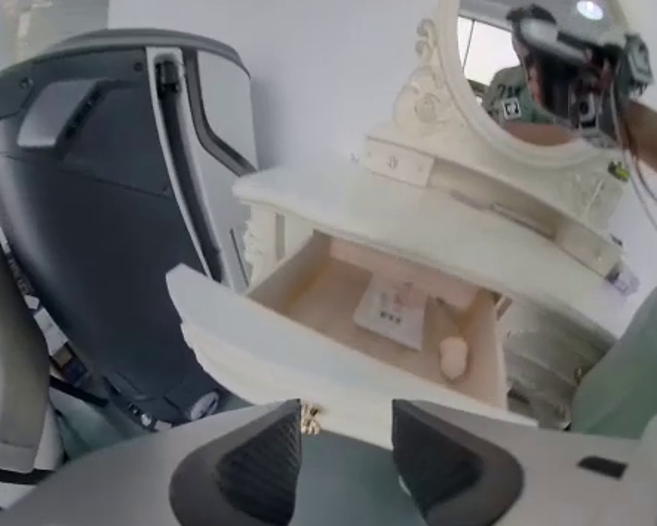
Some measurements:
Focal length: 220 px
1. How far is point (456, 414) from where the picture was taken?
[A] 5.9 centimetres
[B] 12.7 centimetres
[A]
2. How far is point (227, 264) from where the picture was taken?
[A] 608.7 centimetres
[B] 131.1 centimetres
[C] 282.5 centimetres
[D] 60.8 centimetres
[D]
3. How far is point (411, 356) from where the picture was taken?
[A] 13.3 centimetres
[B] 42.3 centimetres
[C] 19.5 centimetres
[D] 28.7 centimetres
[D]
4. How far is point (267, 194) from where the picture was taken?
[A] 35.3 centimetres
[B] 262.1 centimetres
[C] 134.3 centimetres
[D] 68.8 centimetres
[A]
5. How far is point (197, 206) from where the picture was taken?
[A] 101.4 centimetres
[B] 48.6 centimetres
[B]
6. How far is point (174, 159) from where the picture was taken?
[A] 73.2 centimetres
[B] 39.5 centimetres
[B]
7. Work out how far point (386, 122) is from the camera's viewpoint.
[A] 105.6 centimetres
[B] 56.6 centimetres
[C] 30.4 centimetres
[D] 16.3 centimetres
[B]
8. From point (174, 159), how far is point (227, 264)?
[A] 15.2 centimetres
[B] 30.4 centimetres
[B]
